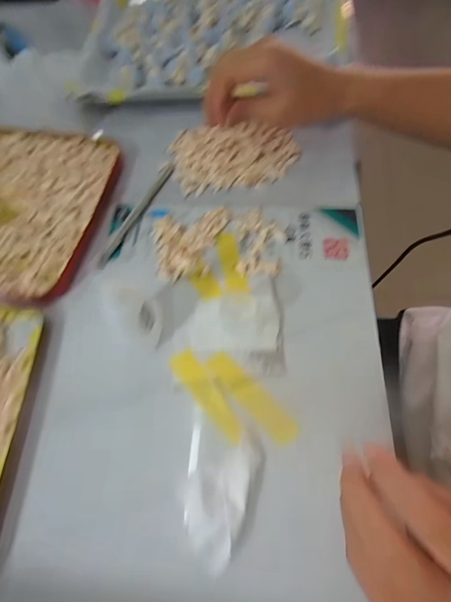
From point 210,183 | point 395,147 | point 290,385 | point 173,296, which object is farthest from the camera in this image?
point 395,147

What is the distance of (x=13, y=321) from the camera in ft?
0.880

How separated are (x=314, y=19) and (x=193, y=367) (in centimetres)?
49.8

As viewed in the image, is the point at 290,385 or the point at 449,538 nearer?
the point at 449,538

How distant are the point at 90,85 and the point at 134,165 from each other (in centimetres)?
12.8

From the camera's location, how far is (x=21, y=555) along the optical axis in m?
0.199

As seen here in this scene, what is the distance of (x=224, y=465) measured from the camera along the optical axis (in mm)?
215

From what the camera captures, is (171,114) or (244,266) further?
(171,114)

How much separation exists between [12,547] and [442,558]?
245 mm

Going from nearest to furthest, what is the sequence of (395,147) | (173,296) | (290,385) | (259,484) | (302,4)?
(259,484) < (290,385) < (173,296) < (395,147) < (302,4)

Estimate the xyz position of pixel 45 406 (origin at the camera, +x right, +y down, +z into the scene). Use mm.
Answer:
(-143, 84, 247)

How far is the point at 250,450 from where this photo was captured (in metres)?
0.219

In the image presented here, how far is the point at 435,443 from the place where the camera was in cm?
27.6

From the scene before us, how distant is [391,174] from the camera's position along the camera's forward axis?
39.1cm

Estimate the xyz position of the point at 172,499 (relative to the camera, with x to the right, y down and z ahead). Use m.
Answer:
(-0.036, 0.134, 0.210)

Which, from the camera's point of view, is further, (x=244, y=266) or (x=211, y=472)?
(x=244, y=266)

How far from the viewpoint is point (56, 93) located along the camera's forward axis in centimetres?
37.5

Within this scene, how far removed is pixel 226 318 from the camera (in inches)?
10.20

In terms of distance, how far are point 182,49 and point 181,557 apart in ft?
1.753

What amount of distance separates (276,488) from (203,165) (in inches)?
11.77

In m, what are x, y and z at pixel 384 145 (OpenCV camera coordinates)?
(0.185, -0.180, 0.360)

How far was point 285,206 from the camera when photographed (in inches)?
12.42

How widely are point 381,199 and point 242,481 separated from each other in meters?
0.389
